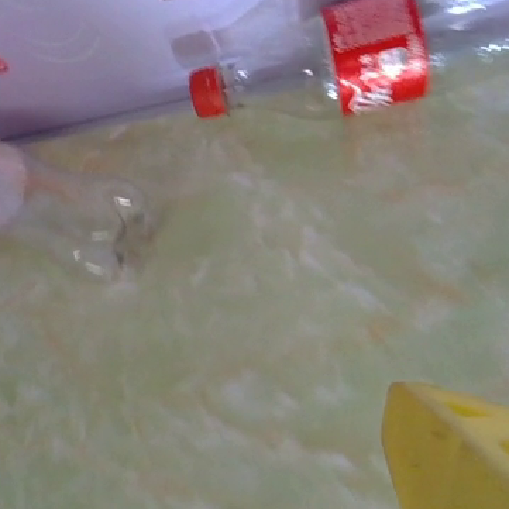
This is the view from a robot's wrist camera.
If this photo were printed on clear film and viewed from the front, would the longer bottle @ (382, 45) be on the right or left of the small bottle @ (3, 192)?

right

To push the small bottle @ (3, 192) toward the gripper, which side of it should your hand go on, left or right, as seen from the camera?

left

